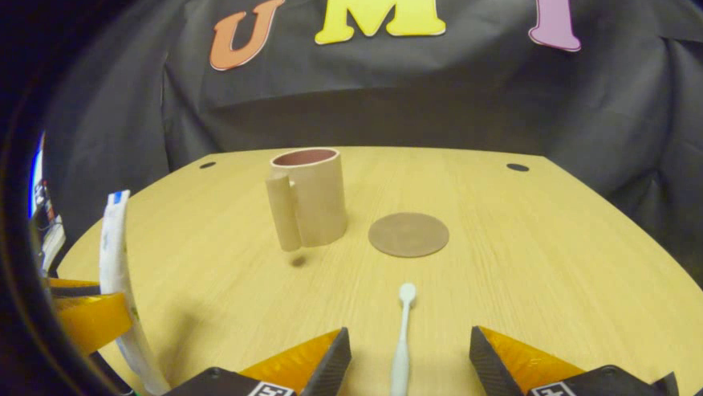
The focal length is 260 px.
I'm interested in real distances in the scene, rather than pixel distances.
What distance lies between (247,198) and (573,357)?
18.93 inches

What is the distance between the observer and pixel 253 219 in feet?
1.127

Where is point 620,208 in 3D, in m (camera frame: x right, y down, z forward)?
(0.810, 0.013, 0.459)

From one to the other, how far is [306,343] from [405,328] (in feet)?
0.227

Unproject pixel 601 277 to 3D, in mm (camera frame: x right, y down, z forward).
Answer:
(237, 86, 148)

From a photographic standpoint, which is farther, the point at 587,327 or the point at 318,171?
the point at 318,171

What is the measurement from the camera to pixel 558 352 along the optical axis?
0.328 feet

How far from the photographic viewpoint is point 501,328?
0.450 feet

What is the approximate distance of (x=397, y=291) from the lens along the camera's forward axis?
7.62 inches

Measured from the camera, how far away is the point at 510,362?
7.7 centimetres

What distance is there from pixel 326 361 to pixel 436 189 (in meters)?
0.340

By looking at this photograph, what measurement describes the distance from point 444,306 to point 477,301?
2.8 centimetres

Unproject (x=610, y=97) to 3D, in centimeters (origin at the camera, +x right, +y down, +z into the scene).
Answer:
(64.4, -34.0, 36.1)

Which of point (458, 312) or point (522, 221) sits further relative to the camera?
point (522, 221)

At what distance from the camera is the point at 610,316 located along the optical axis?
104 millimetres

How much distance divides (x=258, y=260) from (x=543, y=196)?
1.394 ft

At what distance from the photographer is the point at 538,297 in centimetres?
15.5

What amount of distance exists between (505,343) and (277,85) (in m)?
0.803

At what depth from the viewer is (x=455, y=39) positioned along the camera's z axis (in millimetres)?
481

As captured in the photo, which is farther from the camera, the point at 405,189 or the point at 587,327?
the point at 405,189

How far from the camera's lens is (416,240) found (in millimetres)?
261

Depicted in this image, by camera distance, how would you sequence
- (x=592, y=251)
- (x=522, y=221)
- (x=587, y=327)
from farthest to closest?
(x=522, y=221), (x=592, y=251), (x=587, y=327)

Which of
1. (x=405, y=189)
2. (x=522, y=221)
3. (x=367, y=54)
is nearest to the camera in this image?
(x=522, y=221)
